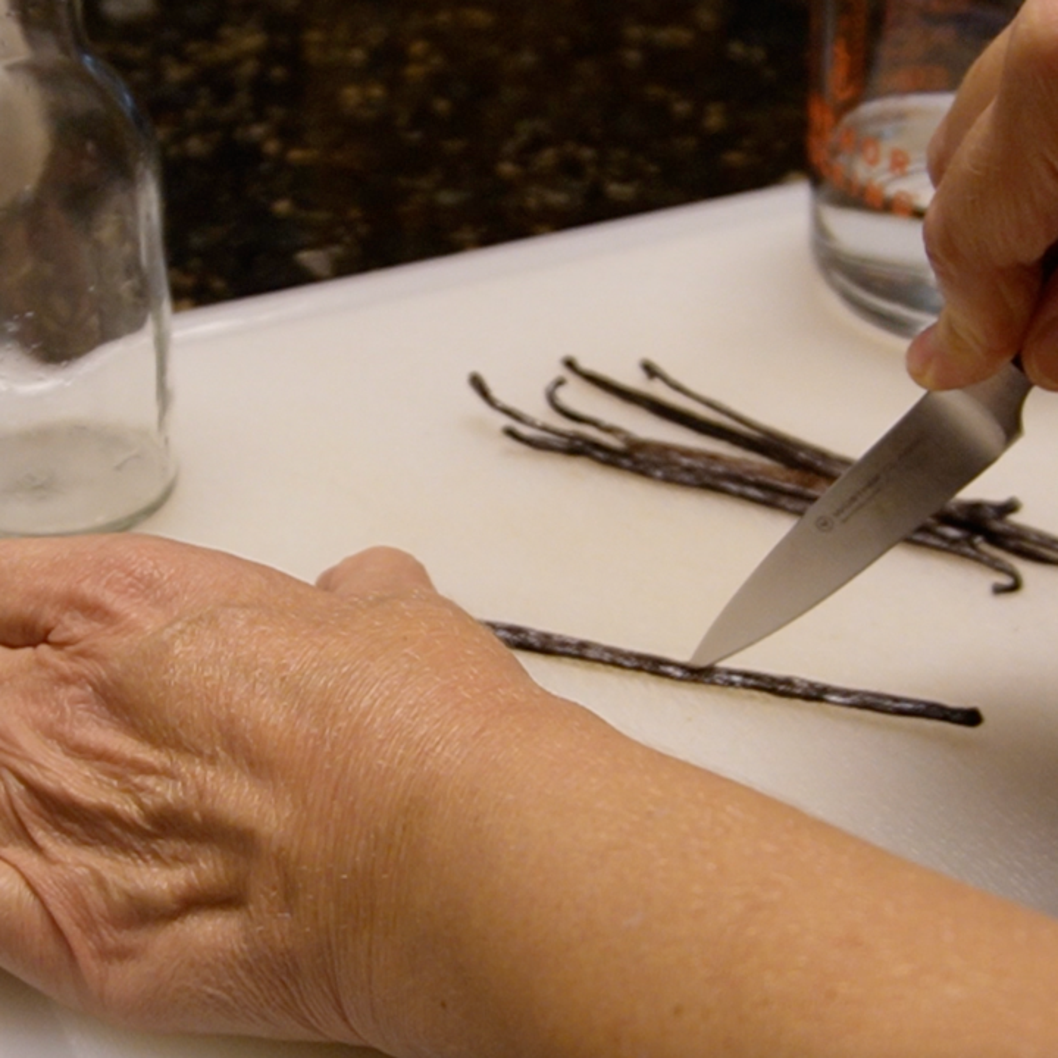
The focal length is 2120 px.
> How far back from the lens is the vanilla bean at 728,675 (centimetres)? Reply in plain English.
In camera coordinates, the vanilla bean at 728,675 has a depth of 45.1 centimetres.
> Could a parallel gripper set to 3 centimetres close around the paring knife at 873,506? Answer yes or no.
yes
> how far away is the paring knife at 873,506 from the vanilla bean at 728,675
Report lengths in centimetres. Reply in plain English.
From the vanilla bean at 728,675 to the paring knife at 873,506 it is 4.8 centimetres.
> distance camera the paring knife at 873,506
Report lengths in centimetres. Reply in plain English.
From the lens, the paring knife at 873,506 is about 43.7 centimetres away.
